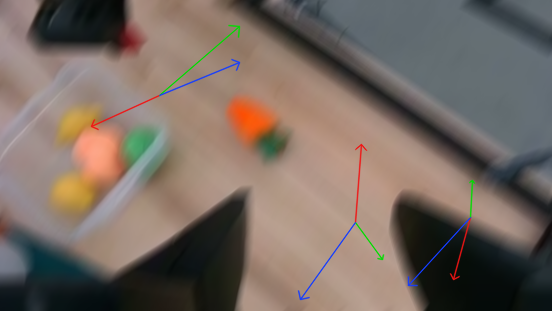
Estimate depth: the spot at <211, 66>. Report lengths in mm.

479 millimetres

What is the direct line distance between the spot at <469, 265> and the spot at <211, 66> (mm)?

452 millimetres

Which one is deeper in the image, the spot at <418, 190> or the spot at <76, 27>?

The spot at <418, 190>

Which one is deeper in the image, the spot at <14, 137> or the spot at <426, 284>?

The spot at <14, 137>

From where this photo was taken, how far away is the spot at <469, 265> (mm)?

72 millimetres

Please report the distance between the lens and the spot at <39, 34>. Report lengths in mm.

272 millimetres

